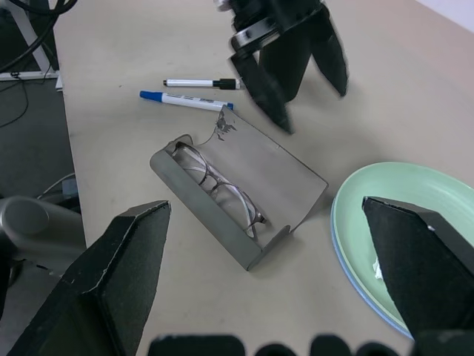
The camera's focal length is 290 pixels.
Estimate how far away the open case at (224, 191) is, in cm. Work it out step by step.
Real span ≈ 11.4 cm
Opposite edges: (197, 217), (276, 143)
Apparent span = sqrt((276 - 197)^2 + (217 - 143)^2) = 108 px
Depth = focal length * real span / apparent span = 290 * 11.4 / 108 = 30.6 cm
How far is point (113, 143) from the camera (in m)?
0.35
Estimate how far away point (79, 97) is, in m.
0.39
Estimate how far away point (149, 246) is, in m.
0.09
